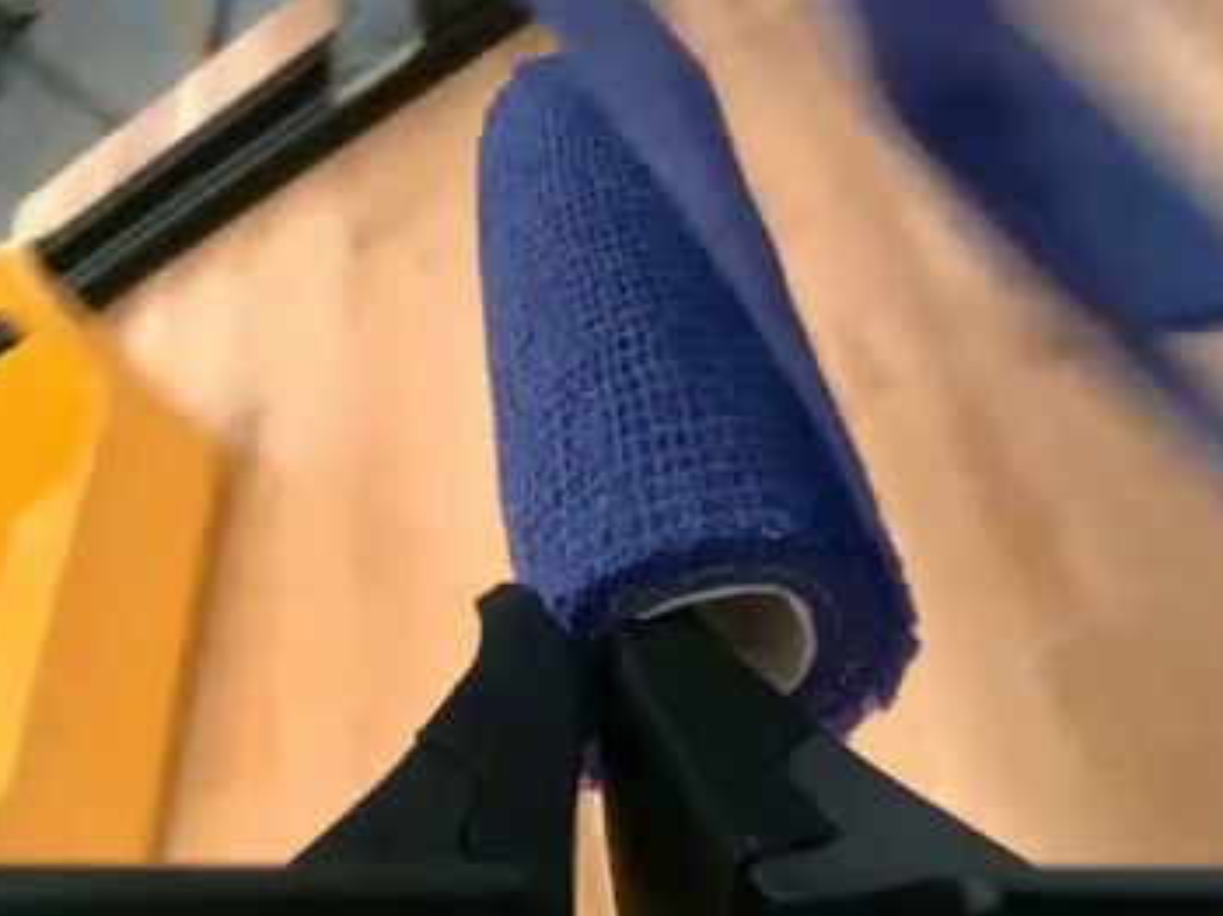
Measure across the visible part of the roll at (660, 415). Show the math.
Actual size ≈ 3.2 cm
Opposite edges: (507, 534), (761, 337)
Apparent size = √((761 − 507)² + (534 − 337)²) = 321 px
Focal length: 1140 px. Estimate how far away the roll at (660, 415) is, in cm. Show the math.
Depth = focal length × actual size / apparent size = 1140 × 3.2 / 321 = 11.4 cm
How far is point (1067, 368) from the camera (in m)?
0.297
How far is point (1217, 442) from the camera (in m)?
0.266
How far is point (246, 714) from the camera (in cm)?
41.7
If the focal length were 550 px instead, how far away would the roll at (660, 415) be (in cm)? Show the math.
Depth = focal length × actual size / apparent size = 550 × 3.2 / 321 = 5.5 cm
